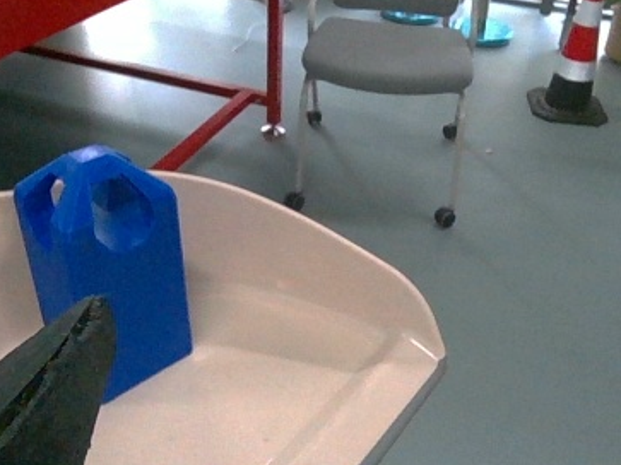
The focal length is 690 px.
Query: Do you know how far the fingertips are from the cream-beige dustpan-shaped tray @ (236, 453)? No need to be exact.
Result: roughly 18cm
